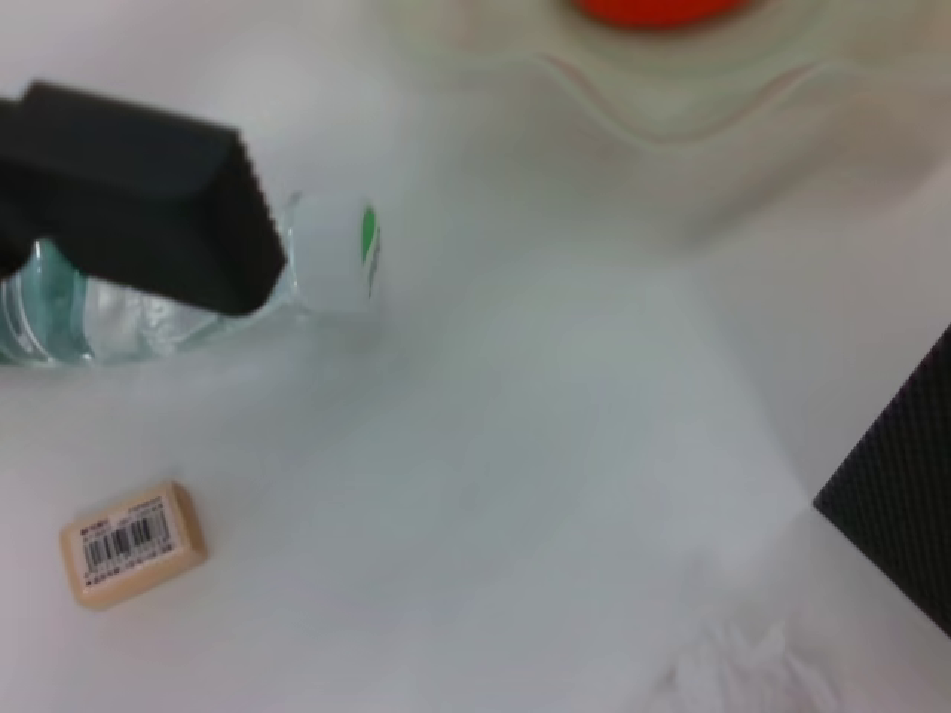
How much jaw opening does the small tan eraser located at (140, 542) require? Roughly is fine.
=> Just about 2 centimeters.
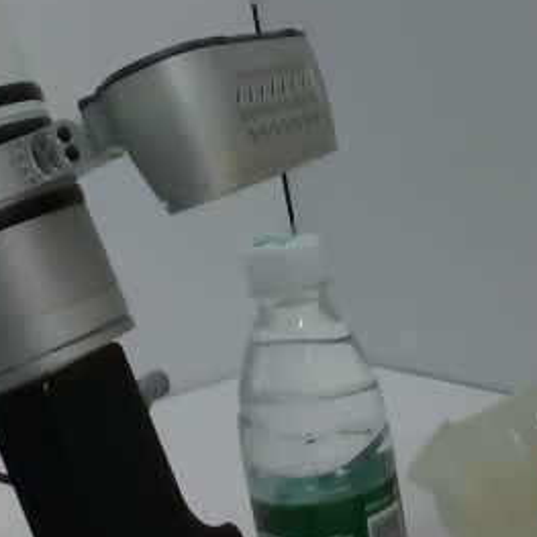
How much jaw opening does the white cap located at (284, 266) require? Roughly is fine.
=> Just about 2 centimeters.
